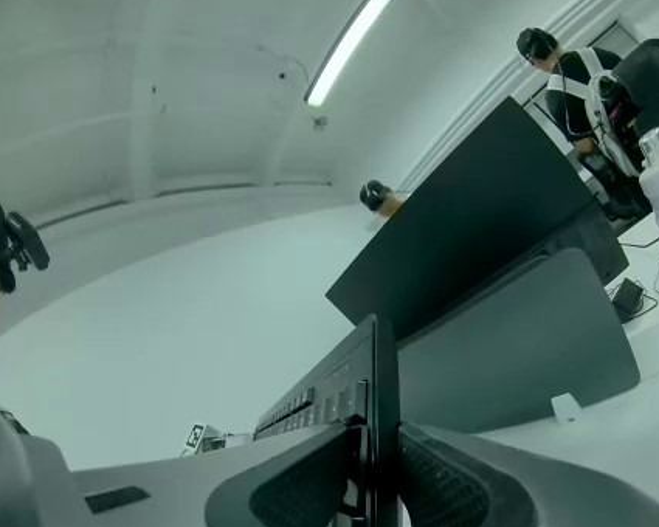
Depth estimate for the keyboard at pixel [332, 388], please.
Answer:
12.8 centimetres
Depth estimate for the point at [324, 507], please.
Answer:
6.7 centimetres
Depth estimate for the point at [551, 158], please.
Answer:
28.4 centimetres
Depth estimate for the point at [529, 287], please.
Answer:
23.9 centimetres
